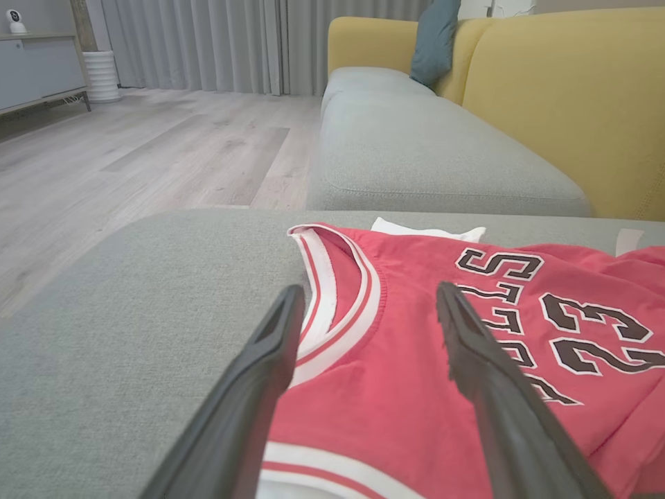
- the spot at pixel [544, 278] camera distance: 26 cm
- Euclidean the spot at pixel [544, 278]–the spot at pixel [135, 168]: 175 cm
- depth at the spot at pixel [20, 212]: 125 cm
- the spot at pixel [308, 468] → the spot at pixel [301, 98] length: 349 cm
- camera-nearest of the spot at pixel [301, 98] and the spot at pixel [47, 196]: the spot at pixel [47, 196]
- depth reading for the spot at pixel [308, 468]: 16 cm
- the spot at pixel [575, 191] z distance from camera: 63 cm
